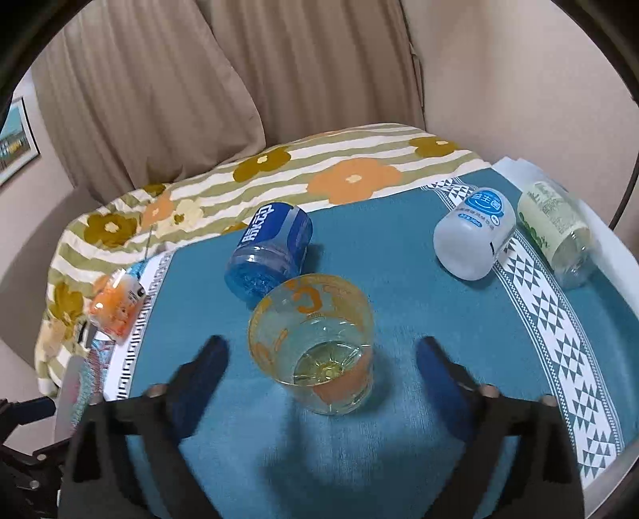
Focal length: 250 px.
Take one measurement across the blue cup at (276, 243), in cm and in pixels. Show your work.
Physical span ≈ 10.1 cm
Edges: (245, 302), (297, 207)
Span in the image = √((297 - 245)² + (302 - 207)²) = 108 px
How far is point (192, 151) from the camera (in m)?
1.104
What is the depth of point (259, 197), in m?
0.764
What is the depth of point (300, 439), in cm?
13.9
